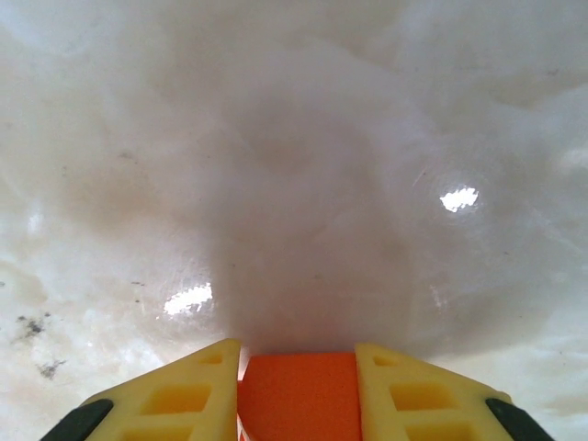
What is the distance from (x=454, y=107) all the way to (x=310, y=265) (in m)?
0.046

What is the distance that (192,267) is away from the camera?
0.091 m

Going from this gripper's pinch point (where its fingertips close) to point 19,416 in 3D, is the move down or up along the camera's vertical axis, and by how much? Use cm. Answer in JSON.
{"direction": "down", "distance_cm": 2.9}

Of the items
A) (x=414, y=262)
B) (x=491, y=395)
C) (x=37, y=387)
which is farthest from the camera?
(x=37, y=387)

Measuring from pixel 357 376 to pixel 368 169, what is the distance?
0.045 metres

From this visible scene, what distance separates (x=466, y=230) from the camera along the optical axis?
0.081 metres

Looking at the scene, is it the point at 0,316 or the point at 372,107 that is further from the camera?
the point at 0,316

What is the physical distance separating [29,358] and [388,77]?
126mm

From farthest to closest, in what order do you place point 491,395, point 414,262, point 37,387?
point 37,387
point 414,262
point 491,395

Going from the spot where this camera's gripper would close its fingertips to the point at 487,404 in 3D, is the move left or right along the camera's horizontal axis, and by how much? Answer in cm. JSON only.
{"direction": "right", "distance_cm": 3.3}

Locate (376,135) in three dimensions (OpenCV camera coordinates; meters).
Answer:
(0.017, -0.018, 0.074)

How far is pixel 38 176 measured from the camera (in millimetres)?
85

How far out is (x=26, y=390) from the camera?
11.4cm

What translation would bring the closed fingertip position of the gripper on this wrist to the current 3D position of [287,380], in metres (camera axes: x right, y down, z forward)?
(-0.002, 0.002, -0.007)

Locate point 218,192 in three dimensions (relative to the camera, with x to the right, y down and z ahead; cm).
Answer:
(-1.7, -0.7, 8.2)

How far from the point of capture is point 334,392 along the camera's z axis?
0.269 ft

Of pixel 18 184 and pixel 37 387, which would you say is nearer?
pixel 18 184

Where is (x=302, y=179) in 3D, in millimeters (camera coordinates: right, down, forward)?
(2, -10, 79)

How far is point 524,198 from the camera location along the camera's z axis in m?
0.077

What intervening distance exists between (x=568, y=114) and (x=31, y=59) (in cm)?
10.9

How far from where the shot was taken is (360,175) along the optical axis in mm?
78

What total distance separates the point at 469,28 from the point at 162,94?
0.200 feet

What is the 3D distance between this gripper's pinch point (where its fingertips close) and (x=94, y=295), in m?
0.057

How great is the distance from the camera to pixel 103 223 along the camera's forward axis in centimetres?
8.8

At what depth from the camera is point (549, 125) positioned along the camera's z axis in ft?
0.232

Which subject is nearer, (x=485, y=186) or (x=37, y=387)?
(x=485, y=186)

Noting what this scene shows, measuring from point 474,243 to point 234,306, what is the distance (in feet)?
0.198
